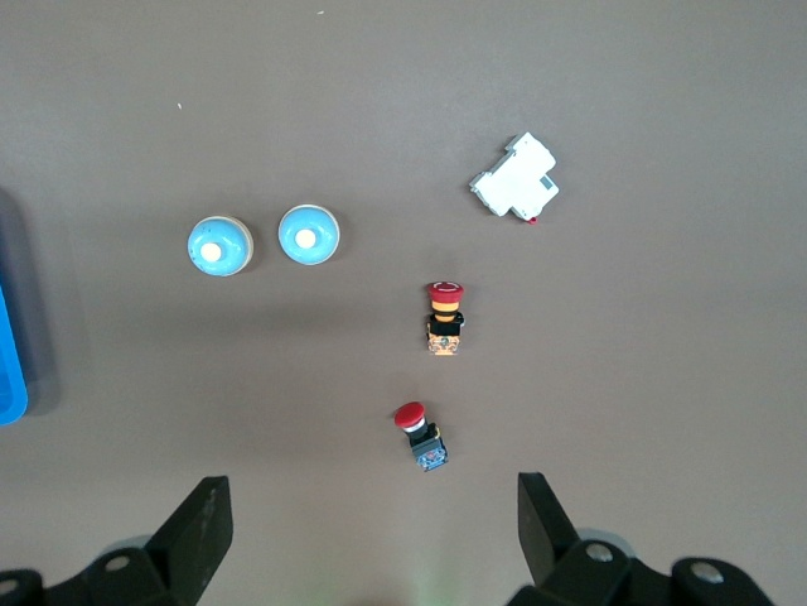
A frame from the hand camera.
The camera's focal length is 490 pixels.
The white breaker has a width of 0.080 m.
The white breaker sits 0.487 m from the camera.
